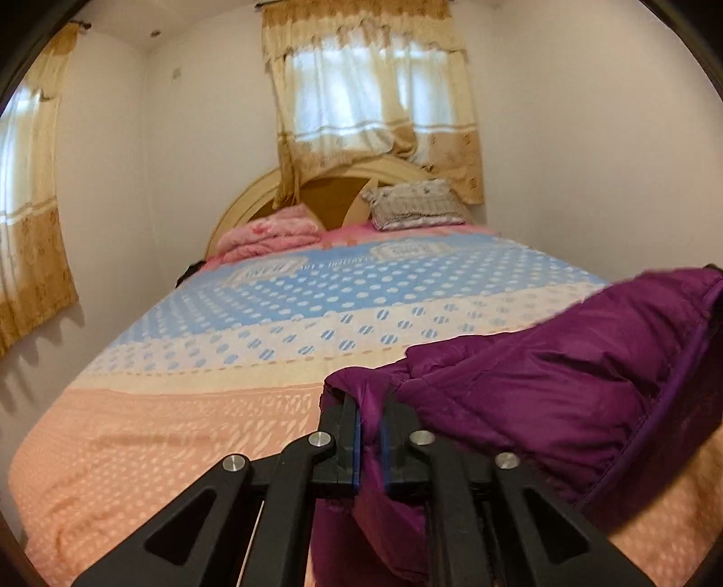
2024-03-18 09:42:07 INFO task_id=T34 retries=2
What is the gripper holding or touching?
A puffy purple garment
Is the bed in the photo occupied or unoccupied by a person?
Unoccupied
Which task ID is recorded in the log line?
T34
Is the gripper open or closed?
Closed
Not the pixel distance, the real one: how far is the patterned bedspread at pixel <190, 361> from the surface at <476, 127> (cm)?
around 204.3 centimeters
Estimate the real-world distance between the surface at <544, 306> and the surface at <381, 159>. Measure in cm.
around 145.4 centimeters
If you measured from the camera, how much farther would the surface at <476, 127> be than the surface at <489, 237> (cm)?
around 34.2 centimeters
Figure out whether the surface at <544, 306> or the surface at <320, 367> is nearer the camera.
the surface at <320, 367>
